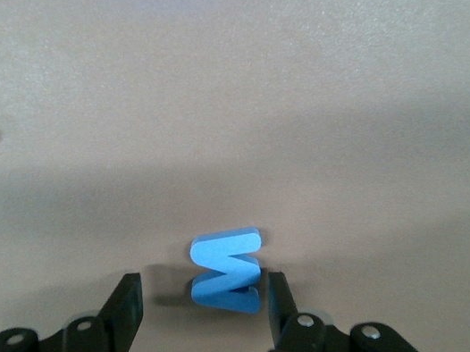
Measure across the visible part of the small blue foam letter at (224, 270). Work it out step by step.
Actual size ~ 3.5 cm
Opposite edges: (224, 308), (226, 231)
Apparent size = sqrt((226 - 224)**2 + (308 - 231)**2) = 77 px
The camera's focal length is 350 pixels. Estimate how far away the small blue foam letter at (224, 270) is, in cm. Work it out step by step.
Distance from the camera = focal length * actual size / apparent size = 350 * 3.5 / 77 = 15.9 cm
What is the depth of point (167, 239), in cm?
16.0
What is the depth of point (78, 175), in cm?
15.6
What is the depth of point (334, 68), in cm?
14.8
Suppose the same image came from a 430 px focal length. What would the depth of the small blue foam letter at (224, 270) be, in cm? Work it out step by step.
Distance from the camera = focal length * actual size / apparent size = 430 * 3.5 / 77 = 19.5 cm
